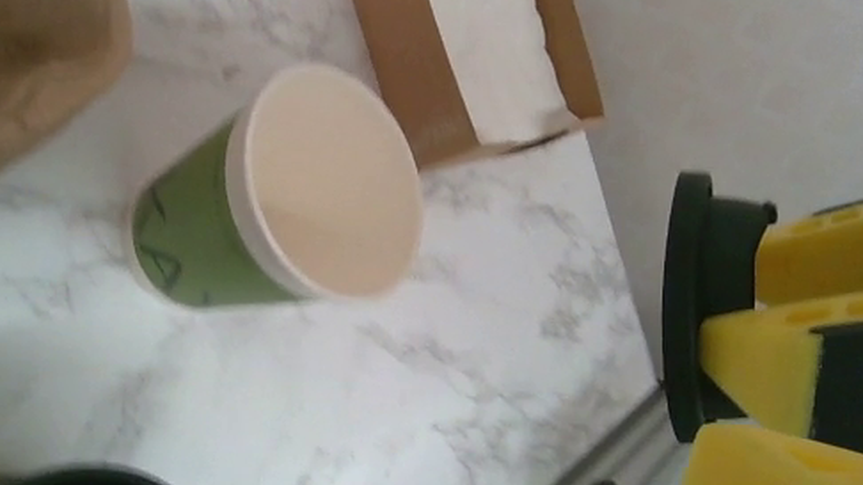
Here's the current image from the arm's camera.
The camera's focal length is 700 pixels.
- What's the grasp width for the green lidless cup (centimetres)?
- The green lidless cup is roughly 7.5 cm across.
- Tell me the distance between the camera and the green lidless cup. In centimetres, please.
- The green lidless cup has a depth from the camera of 24.2 cm.
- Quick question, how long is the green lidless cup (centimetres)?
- The maximum extent of the green lidless cup is roughly 11.4 cm.
